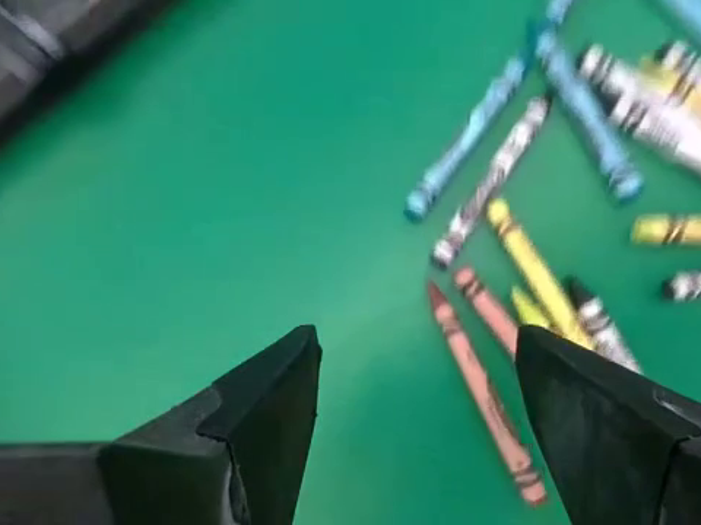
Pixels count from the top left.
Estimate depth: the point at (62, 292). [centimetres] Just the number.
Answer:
20.5
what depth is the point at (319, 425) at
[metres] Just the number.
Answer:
0.179
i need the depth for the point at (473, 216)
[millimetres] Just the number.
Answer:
186
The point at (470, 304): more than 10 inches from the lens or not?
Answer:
no
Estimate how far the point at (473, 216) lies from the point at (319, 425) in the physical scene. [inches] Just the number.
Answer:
4.0
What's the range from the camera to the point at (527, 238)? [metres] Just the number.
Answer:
0.186
